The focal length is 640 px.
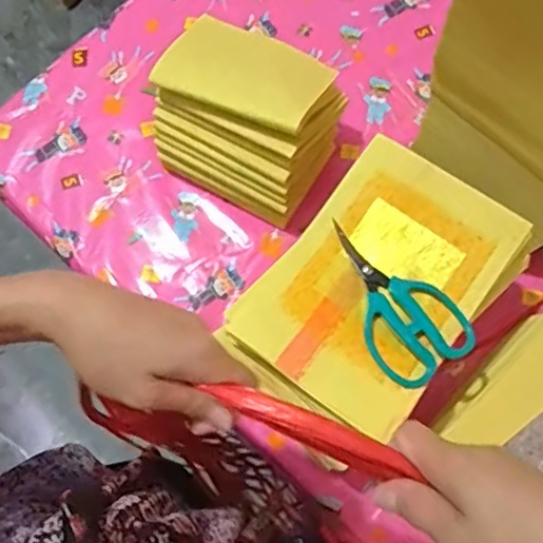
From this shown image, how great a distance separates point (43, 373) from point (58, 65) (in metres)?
0.857

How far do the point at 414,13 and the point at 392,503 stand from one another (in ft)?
1.995

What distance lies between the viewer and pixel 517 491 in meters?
0.286

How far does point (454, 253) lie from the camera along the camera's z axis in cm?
54.2

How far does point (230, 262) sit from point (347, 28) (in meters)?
0.314

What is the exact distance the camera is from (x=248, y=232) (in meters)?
0.683

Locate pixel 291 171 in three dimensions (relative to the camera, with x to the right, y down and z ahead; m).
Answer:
(0.019, -0.095, 0.606)

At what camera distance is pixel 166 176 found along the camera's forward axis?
2.285ft

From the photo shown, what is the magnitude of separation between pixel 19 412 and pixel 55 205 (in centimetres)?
84.3

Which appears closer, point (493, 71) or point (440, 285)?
point (493, 71)

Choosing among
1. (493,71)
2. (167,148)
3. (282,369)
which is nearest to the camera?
(493,71)

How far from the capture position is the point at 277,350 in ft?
1.707

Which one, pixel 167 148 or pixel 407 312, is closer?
pixel 407 312

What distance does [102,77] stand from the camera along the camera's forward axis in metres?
0.734

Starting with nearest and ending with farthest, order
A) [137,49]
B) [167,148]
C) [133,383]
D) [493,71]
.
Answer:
[133,383], [493,71], [167,148], [137,49]

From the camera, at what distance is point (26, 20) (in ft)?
5.164

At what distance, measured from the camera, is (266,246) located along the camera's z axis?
683 mm

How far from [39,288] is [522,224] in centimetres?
39.5

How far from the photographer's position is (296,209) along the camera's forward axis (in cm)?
68.6

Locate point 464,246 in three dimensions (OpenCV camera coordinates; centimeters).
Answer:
(16.5, -2.2, 54.6)

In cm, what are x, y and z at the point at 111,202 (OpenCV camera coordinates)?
(-17.6, -7.5, 70.0)

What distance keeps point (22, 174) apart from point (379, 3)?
459 mm

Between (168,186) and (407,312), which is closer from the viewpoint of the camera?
(407,312)
